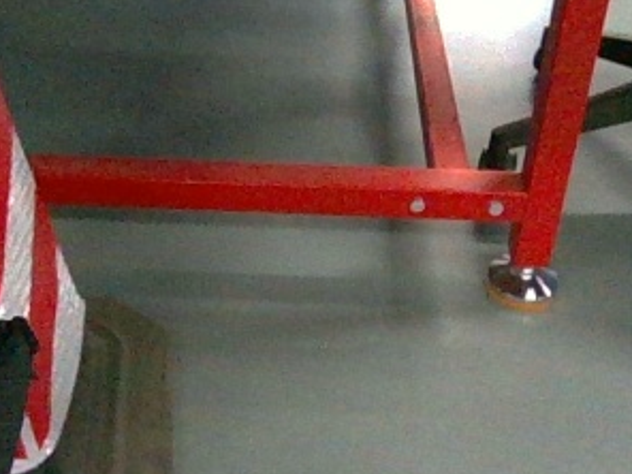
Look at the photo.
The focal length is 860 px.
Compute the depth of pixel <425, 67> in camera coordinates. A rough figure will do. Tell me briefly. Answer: 112 centimeters, roughly.
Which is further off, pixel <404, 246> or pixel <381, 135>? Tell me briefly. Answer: It's pixel <381, 135>.
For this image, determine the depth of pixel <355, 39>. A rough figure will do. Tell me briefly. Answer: I'd say 150 centimeters.
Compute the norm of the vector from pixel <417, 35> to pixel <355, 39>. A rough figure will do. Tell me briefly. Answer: Around 32 centimeters.
